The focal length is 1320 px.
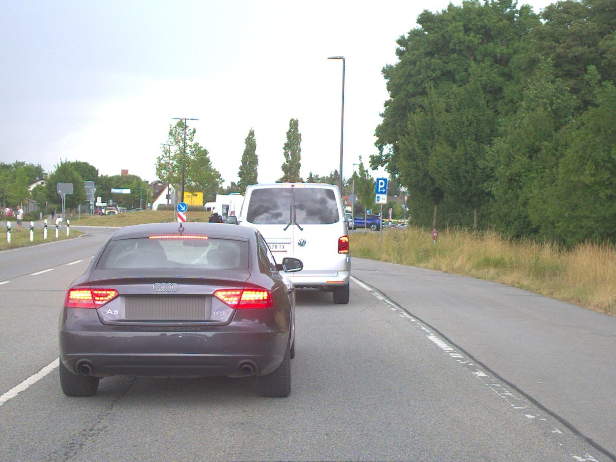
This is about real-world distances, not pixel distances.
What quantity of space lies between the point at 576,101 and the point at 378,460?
42.2 metres

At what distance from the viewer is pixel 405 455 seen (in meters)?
8.29

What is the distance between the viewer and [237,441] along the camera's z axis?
8.67m

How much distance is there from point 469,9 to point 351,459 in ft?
227

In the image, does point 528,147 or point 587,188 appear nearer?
point 587,188

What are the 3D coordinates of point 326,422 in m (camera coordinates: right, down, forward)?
(0.13, 1.37, 9.50)

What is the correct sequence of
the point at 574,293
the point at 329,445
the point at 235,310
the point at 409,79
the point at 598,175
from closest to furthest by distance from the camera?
the point at 329,445
the point at 235,310
the point at 574,293
the point at 598,175
the point at 409,79

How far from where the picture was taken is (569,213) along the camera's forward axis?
36.7 m

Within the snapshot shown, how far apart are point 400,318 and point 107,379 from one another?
31.2 feet

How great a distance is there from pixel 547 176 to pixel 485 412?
3596 centimetres

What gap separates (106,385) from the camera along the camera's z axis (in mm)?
10494

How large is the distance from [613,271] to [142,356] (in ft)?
57.8

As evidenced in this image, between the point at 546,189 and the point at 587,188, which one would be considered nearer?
the point at 587,188

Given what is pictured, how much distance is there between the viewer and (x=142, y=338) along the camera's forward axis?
9598mm

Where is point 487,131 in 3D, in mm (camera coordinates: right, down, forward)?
(7513, -4118, 55033)

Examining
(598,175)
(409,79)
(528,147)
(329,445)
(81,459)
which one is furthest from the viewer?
(409,79)

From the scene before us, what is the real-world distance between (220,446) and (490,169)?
46.6 meters

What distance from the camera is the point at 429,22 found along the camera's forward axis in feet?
252

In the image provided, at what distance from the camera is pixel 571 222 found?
3884 centimetres

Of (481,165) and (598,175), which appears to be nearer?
(598,175)

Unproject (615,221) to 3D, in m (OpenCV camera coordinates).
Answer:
(8.10, -0.24, 34.68)

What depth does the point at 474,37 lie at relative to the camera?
72.8 m

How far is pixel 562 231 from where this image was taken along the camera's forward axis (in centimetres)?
3849
